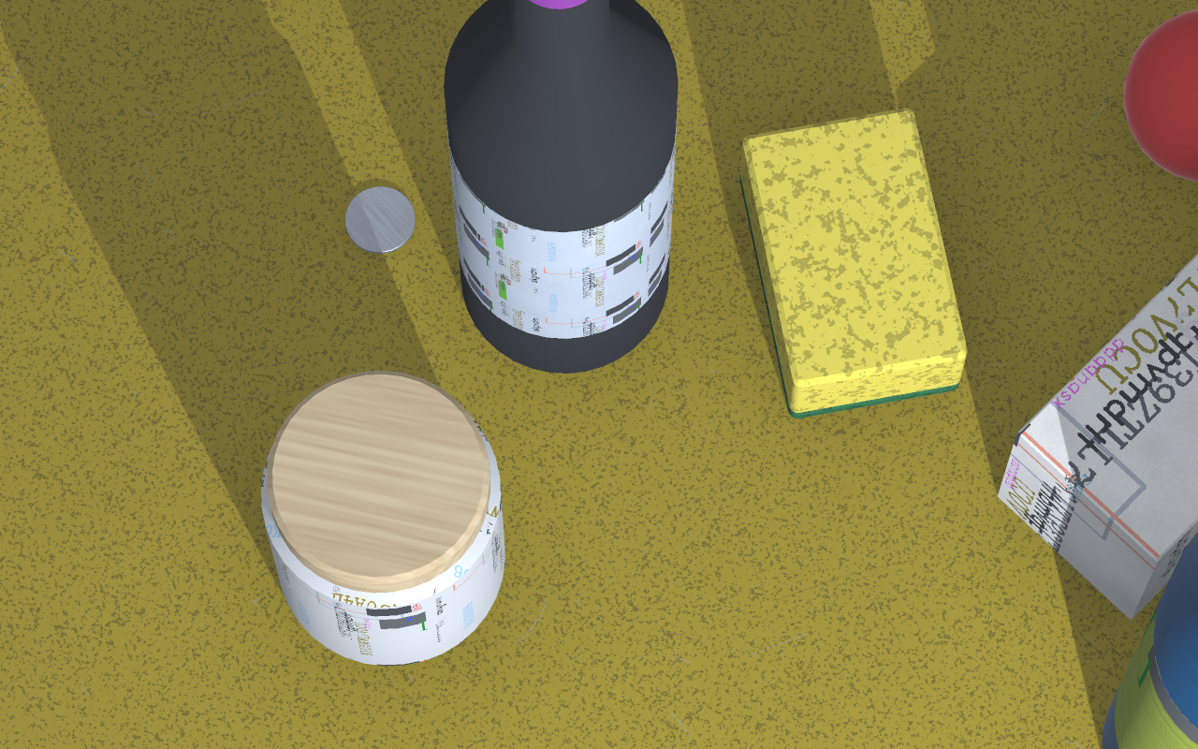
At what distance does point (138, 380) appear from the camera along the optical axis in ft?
5.188

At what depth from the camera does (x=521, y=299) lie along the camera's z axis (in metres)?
1.512

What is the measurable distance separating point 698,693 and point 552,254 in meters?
0.182

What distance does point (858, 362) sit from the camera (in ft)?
5.058

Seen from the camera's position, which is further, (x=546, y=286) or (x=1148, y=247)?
(x=1148, y=247)

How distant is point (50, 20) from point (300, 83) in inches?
3.82

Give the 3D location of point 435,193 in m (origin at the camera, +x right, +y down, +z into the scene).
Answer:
(-0.060, -0.066, 1.604)

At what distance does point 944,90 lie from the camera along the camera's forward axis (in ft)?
5.303

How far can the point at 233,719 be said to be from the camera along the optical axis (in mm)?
1542

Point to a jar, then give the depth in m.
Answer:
(385, 518), 1.456 m

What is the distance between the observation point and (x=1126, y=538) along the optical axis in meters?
1.487

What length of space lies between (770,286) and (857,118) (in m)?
0.069

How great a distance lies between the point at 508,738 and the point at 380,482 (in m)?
0.129

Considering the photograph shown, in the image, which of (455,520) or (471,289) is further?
(471,289)

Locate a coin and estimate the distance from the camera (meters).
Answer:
[380, 220], 1.598 meters

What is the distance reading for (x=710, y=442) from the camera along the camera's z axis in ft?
5.164

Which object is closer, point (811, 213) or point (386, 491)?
point (386, 491)

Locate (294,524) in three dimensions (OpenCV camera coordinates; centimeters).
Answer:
(-10.1, 5.0, 145.5)

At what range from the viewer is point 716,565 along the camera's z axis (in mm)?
1560
